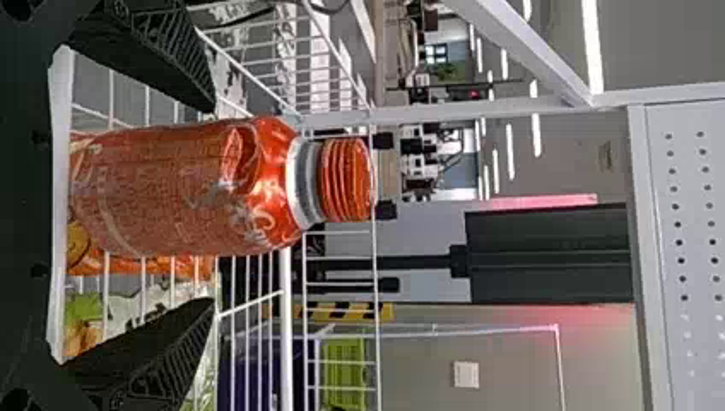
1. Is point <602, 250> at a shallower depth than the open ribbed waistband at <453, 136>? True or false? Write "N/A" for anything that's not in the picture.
N/A
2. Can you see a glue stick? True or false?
false
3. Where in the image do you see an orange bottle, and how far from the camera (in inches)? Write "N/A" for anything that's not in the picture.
<197, 187>, 5.9 in
